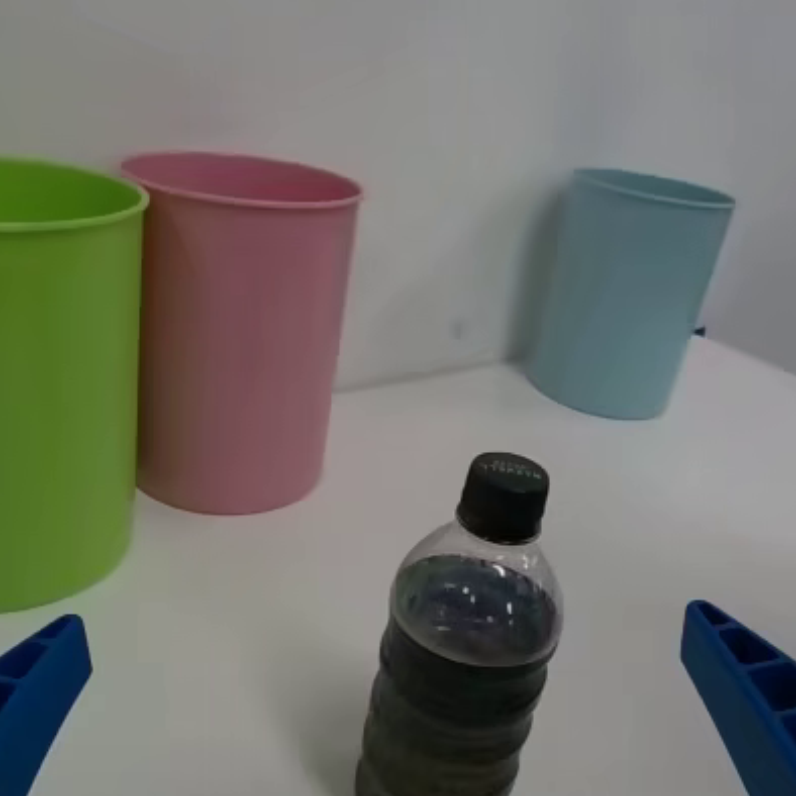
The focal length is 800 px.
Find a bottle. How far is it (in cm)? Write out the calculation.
Location: (463, 698)
Edges: (381, 644), (546, 677)
Apparent span = √((546 - 381)² + (677 - 644)²) = 168 px
Actual span ≈ 6.5 cm
Distance = focal length · actual span / apparent span = 800 · 6.5 / 168 = 31.0 cm
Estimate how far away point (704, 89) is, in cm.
88.3
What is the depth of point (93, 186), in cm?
47.2
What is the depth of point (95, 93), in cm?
52.6
